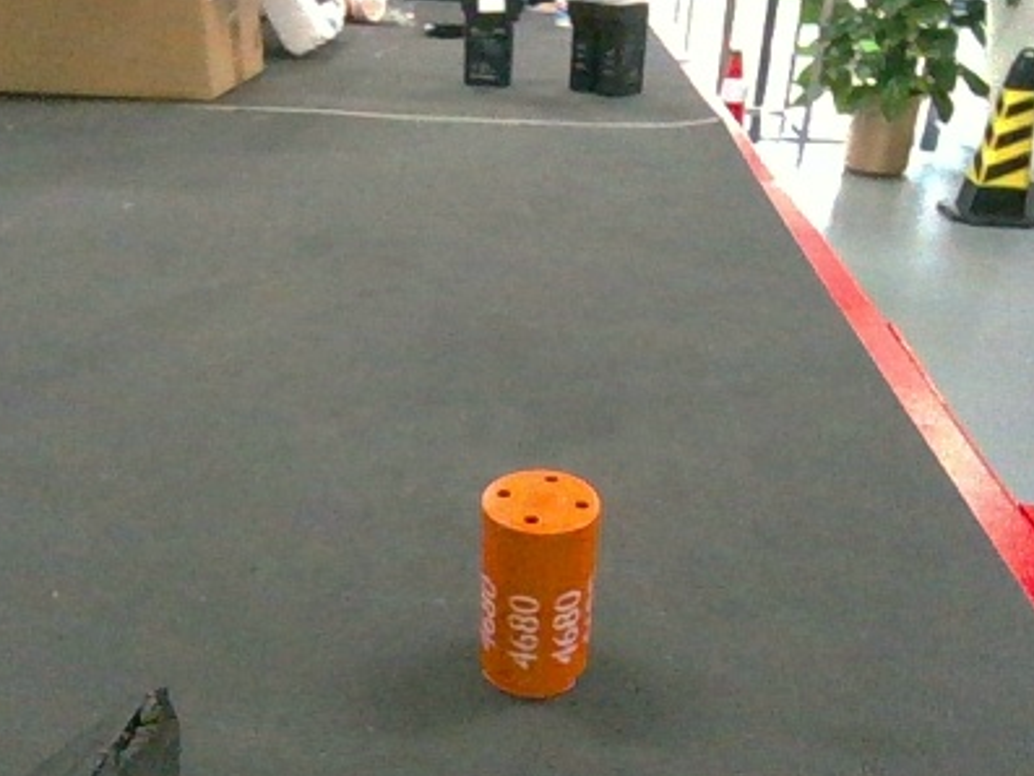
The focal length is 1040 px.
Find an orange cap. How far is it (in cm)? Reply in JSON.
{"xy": [540, 582], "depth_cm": 37.9}
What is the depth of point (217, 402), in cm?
62.9
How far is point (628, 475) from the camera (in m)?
0.564
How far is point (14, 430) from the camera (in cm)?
59.2
